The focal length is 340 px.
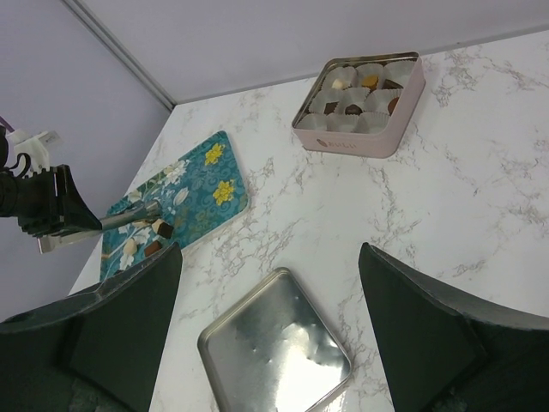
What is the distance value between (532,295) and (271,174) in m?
0.433

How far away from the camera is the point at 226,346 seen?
0.497 m

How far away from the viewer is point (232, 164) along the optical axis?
2.336 feet

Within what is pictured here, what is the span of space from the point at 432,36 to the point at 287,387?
640mm

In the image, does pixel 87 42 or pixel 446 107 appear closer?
pixel 446 107

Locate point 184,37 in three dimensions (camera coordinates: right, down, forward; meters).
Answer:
(-0.213, -0.409, 0.801)

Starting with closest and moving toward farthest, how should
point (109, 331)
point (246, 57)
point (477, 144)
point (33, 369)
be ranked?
1. point (33, 369)
2. point (109, 331)
3. point (477, 144)
4. point (246, 57)

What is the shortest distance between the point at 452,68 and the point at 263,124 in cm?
37.5

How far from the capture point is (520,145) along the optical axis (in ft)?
1.450

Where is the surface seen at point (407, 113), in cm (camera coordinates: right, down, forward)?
(21.6, -15.1, 53.9)

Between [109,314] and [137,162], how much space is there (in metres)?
0.973

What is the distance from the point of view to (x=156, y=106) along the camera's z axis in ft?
3.356

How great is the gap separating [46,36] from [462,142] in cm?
89.8

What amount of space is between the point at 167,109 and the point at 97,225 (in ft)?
1.928

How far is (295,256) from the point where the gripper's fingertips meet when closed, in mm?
379

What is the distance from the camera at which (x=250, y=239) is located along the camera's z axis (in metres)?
0.585

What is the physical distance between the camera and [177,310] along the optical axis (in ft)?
1.909

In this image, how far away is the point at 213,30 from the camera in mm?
757

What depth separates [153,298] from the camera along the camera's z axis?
0.115m

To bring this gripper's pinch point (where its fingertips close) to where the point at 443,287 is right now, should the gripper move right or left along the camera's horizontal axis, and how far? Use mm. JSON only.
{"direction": "right", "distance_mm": 50}

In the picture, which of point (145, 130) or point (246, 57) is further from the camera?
point (145, 130)

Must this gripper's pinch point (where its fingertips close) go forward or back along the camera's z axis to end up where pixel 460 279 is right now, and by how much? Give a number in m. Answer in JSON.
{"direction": "forward", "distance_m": 0.245}

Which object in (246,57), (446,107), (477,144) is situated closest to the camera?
(477,144)

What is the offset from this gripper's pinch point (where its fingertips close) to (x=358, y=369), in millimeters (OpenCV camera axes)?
(103, 173, 248)

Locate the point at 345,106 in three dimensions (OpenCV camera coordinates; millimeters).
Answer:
(132, -184, 611)

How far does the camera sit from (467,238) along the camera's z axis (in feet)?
1.358

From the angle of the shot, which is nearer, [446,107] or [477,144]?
[477,144]
